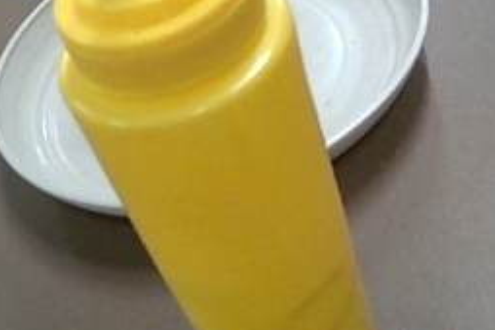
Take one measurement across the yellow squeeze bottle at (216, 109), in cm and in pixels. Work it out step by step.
True size ≈ 4.5 cm
Endpoints: (114, 188), (298, 47)
Apparent size = sqrt((298 - 114)^2 + (188 - 47)^2) = 232 px
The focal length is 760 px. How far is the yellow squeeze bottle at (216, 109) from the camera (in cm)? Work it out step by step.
Distance from the camera = focal length * true size / apparent size = 760 * 4.5 / 232 = 14.7 cm
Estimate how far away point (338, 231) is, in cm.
17.5
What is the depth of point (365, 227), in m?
0.265
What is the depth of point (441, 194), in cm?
26.8
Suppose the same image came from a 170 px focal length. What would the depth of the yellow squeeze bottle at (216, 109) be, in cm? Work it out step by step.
Distance from the camera = focal length * true size / apparent size = 170 * 4.5 / 232 = 3.3 cm
